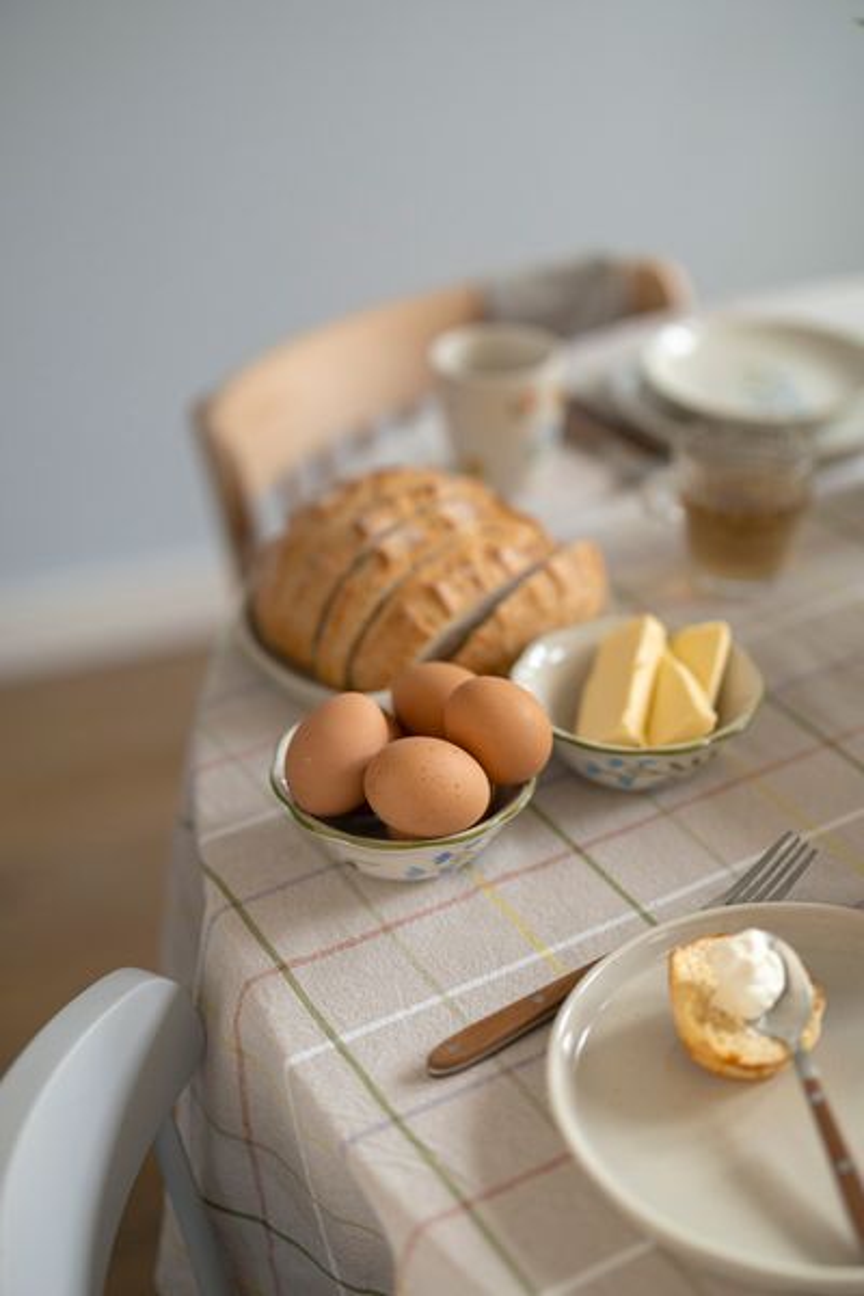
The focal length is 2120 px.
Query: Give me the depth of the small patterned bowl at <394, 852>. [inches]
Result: approximately 36.7 in
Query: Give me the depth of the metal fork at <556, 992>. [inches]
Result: approximately 34.9 in
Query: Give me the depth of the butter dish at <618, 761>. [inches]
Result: approximately 38.7 in
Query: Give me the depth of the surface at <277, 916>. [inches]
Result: approximately 37.4 in
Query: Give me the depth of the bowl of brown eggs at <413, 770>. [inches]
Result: approximately 36.3 in
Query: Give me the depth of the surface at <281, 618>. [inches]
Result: approximately 43.5 in
